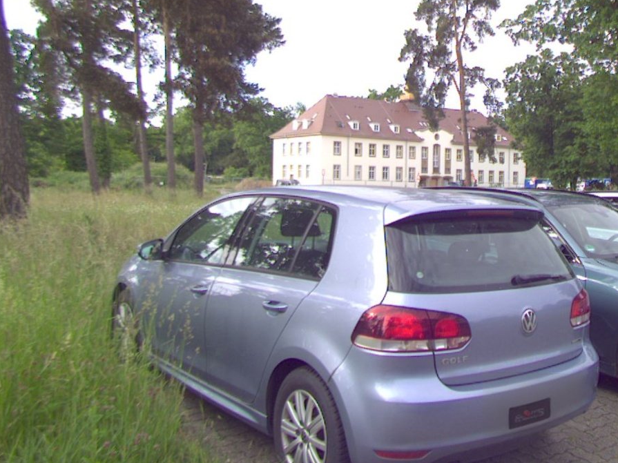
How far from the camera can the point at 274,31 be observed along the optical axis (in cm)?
912

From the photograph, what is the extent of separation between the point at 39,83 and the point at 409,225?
9.66 m

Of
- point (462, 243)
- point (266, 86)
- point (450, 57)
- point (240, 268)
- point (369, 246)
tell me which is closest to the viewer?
point (369, 246)

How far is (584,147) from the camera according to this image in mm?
74155

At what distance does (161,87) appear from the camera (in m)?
8.04

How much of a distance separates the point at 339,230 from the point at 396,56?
57757mm

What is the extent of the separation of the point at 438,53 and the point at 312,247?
60042 mm

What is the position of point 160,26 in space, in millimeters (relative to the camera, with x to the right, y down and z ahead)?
(-2146, -2921, 10419)

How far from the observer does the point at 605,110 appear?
4894 centimetres

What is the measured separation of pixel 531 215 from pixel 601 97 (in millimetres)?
51093

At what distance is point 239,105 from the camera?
4934cm

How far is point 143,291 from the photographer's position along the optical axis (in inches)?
207

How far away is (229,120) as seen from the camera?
170 feet

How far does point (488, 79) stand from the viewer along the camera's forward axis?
59300 millimetres

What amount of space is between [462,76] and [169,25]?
2055 inches

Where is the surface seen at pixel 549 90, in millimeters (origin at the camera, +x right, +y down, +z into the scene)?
(27859, -15679, 75468)

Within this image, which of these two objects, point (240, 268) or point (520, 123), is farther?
point (520, 123)

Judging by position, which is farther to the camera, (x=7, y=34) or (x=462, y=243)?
(x=7, y=34)

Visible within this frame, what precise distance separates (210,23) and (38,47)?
3.22 meters

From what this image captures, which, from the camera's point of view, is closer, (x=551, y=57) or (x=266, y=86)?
(x=266, y=86)

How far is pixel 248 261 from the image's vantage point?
409cm

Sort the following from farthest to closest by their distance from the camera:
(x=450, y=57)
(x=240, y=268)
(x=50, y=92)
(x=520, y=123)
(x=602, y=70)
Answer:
(x=520, y=123) → (x=450, y=57) → (x=602, y=70) → (x=50, y=92) → (x=240, y=268)

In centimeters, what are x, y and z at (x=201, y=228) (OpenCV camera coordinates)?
(-69, -3, 476)
